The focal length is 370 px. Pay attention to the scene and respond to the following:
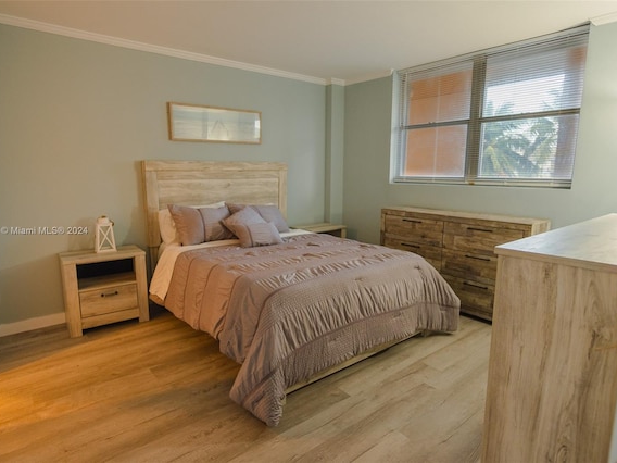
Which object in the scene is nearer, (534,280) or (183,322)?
(534,280)

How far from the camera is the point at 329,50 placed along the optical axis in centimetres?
343

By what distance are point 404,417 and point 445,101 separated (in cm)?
317

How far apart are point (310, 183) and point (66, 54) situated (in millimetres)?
2737

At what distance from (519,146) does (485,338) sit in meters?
1.76

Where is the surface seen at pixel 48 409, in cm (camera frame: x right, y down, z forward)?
(-144, 98, 199)

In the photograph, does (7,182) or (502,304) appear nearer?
(502,304)

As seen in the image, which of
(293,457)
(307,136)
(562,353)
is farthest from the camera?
(307,136)

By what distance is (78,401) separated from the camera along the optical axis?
6.76ft

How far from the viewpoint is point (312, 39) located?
10.3 feet

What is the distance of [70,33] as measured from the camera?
2863 mm

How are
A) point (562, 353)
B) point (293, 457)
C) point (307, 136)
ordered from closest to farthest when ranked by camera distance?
1. point (562, 353)
2. point (293, 457)
3. point (307, 136)

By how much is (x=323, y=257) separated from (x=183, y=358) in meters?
1.23

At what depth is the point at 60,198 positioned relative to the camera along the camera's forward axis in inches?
117

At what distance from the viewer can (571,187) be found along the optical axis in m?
3.04

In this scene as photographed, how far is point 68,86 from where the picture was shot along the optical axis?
9.59 feet

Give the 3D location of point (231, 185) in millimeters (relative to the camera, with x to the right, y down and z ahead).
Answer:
(-811, -487, 3862)

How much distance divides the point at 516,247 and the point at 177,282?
2352 mm

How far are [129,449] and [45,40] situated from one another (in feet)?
9.77

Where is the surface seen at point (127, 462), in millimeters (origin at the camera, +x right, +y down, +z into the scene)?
(-817, 1043, 1636)

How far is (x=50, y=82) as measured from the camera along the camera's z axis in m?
2.84

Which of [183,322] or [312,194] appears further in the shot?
[312,194]

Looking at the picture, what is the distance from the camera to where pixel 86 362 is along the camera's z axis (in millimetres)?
2480
